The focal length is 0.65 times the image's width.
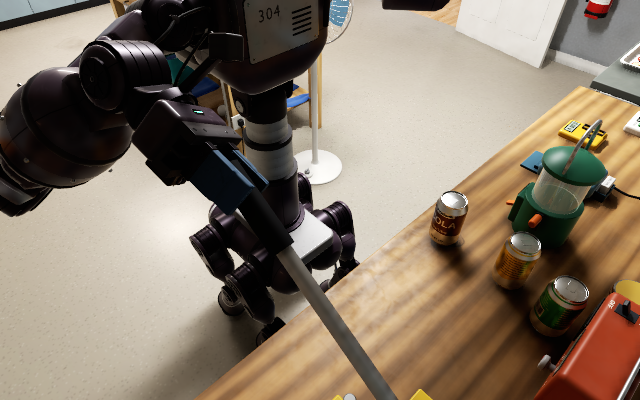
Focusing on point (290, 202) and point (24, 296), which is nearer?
point (290, 202)

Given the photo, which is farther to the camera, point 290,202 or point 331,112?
point 331,112

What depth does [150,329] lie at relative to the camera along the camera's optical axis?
1.785 meters

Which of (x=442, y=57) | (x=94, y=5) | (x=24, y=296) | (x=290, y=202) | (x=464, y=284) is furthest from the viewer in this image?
(x=94, y=5)

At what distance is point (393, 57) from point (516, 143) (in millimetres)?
2593

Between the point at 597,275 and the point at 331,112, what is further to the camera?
the point at 331,112

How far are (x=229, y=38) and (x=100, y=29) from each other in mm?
4425

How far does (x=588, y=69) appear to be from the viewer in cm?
338.1

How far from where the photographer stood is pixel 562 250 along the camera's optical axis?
94.3cm

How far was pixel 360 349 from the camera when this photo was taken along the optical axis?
0.403 metres

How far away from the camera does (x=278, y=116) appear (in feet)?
3.653

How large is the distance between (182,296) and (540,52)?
3.226 metres

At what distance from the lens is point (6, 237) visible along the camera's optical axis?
2153 mm

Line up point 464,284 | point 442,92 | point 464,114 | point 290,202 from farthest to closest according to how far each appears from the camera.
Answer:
point 442,92
point 464,114
point 290,202
point 464,284

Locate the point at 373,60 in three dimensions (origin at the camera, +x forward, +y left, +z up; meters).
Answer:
(3.557, -0.452, 1.180)

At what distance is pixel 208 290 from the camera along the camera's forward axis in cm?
192.4

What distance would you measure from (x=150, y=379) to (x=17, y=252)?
104.7 centimetres

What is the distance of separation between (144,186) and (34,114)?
2.119 metres

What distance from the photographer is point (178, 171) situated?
1.308 ft

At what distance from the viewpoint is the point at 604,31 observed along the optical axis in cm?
318.7

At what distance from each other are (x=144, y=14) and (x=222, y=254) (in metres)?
0.927

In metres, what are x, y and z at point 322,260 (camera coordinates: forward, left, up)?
(1.413, -0.008, -0.203)

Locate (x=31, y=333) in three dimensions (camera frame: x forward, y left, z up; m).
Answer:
(1.772, 1.215, -0.562)
